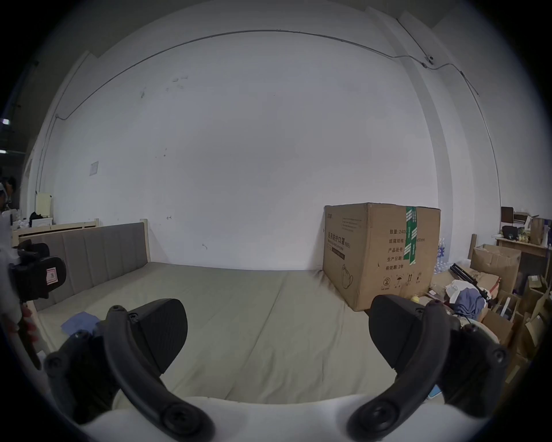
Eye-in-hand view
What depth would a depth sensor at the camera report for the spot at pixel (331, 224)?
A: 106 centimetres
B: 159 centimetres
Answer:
A
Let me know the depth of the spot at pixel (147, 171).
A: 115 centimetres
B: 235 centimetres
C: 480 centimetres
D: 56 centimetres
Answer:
A
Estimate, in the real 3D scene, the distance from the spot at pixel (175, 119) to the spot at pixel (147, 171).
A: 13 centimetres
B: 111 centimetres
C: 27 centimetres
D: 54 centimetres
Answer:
D
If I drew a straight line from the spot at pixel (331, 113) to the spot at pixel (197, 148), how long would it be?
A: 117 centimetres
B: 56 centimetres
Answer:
A
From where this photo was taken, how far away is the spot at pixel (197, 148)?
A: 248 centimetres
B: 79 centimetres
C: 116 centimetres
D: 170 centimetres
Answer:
C
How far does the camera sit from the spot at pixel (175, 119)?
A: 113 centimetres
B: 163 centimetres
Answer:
A
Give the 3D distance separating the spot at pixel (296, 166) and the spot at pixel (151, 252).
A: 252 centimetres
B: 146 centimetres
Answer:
B
